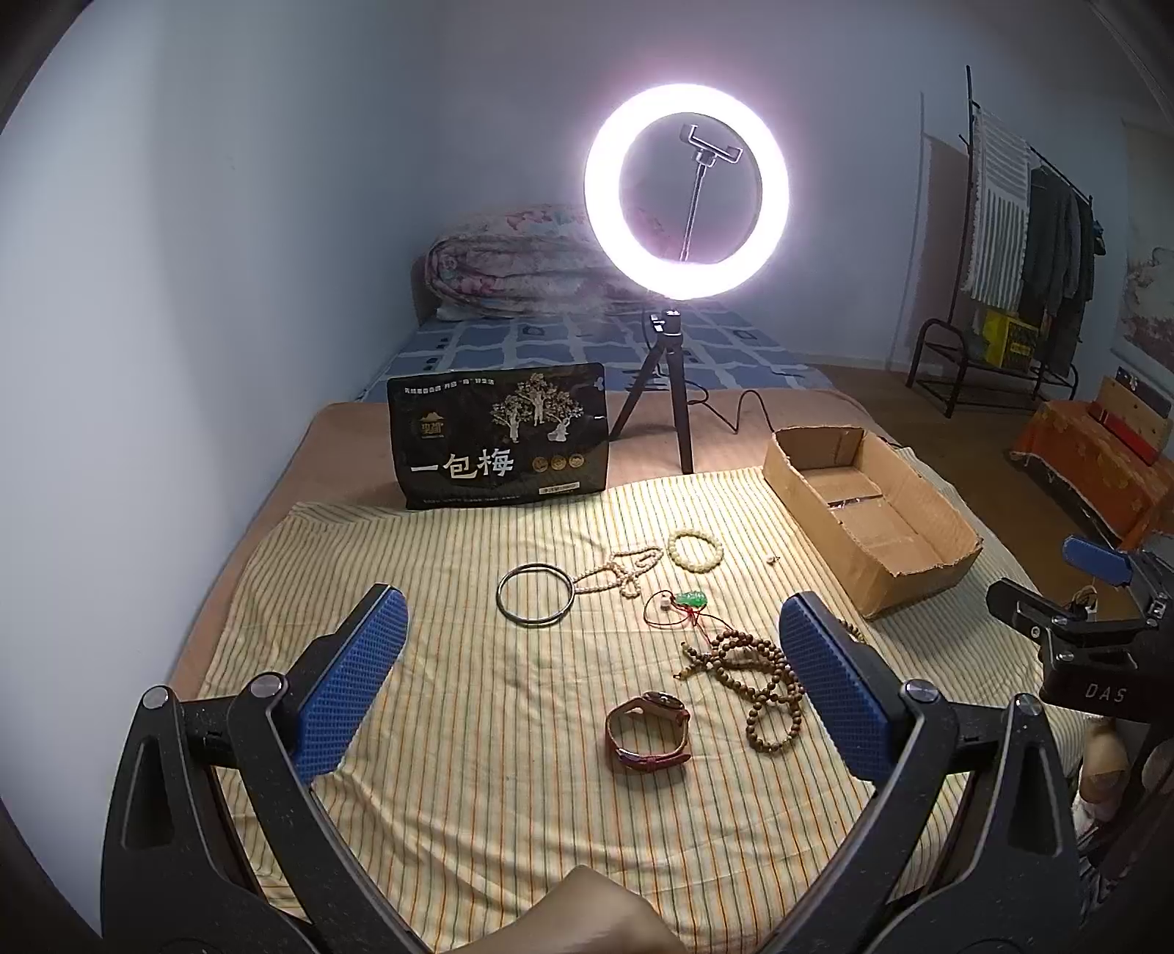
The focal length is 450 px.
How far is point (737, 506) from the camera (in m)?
0.502
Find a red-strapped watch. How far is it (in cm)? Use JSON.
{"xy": [649, 729], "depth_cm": 28.3}
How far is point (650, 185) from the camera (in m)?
1.472
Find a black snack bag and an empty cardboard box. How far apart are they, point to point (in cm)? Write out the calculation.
Black snack bag: pixel (499, 434), depth ≈ 47.9 cm
Empty cardboard box: pixel (866, 514), depth ≈ 47.7 cm
Difference in the image plane ≈ 44.5 cm
Depth difference = 47.9 - 47.7 = 0.2 cm
Distance = √(difference in the image plane² + depth difference²) = √(44.5² + 0.2²) = 44.5 cm
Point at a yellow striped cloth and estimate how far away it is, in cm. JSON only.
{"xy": [455, 734], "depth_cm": 27.4}
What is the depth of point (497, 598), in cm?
38.5
